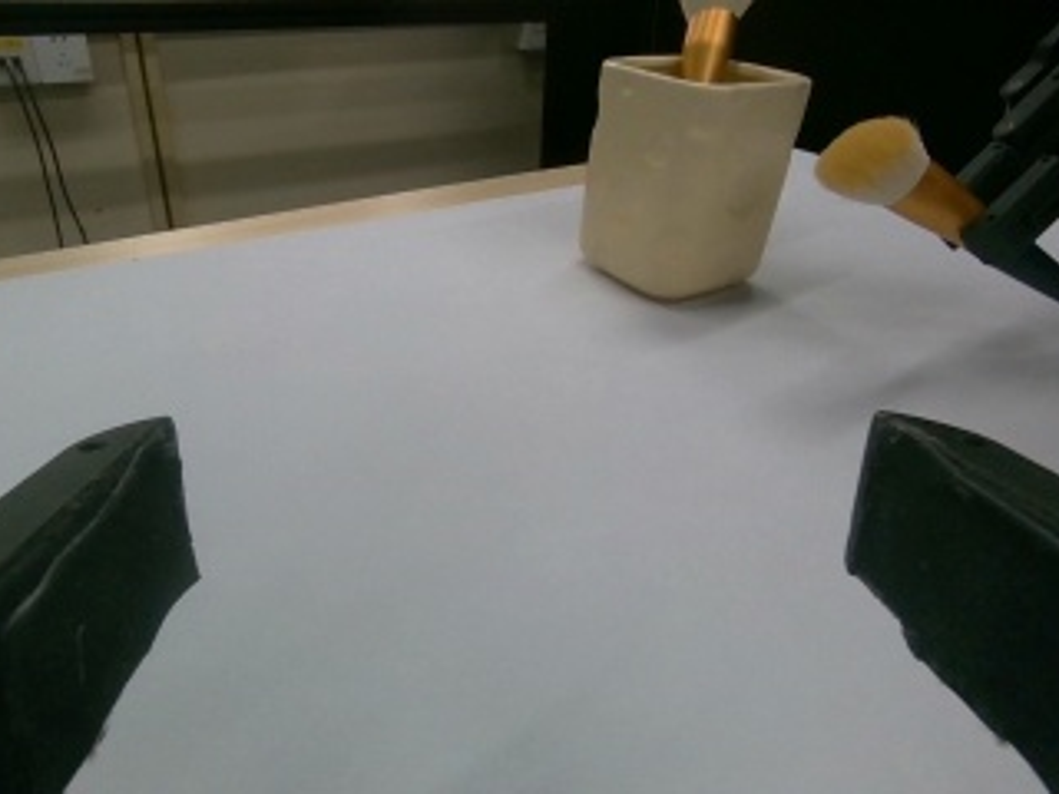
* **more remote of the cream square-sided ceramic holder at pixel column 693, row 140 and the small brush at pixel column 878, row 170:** cream square-sided ceramic holder
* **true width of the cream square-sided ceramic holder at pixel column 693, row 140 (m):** 0.10
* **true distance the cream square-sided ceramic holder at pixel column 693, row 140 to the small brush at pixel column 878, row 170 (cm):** 9
